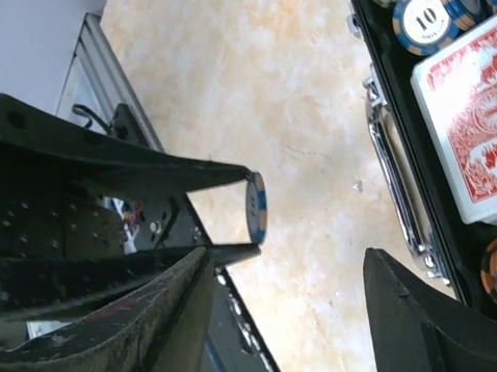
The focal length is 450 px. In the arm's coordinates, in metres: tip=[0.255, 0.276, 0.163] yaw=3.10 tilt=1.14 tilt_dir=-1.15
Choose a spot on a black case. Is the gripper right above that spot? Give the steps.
Black case: at (447, 247)
Going straight down, the gripper lands at: (448, 246)
Error right in the picture ≈ -0.001 m
Error up in the picture ≈ -0.001 m
Picture right, in the arm's axes = (cos(yaw), sin(yaw)) = (cos(3.10), sin(3.10)) = (-0.999, 0.042)
Picture up, in the arm's axes = (-sin(yaw), cos(yaw)) = (-0.042, -0.999)
Move = error right · picture right + error up · picture up = -0.001 · (-0.999, 0.042) + (-0.001) · (-0.042, -0.999) = (0.001, 0.001) m
Target = tip + move = (0.255, 0.276) + (0.001, 0.001) = (0.256, 0.277) m
Distance to move = √(0.001² + 0.001²) = 0.001 m
Lined up (within 0.02 m)? 0.001 < 0.02, so yes
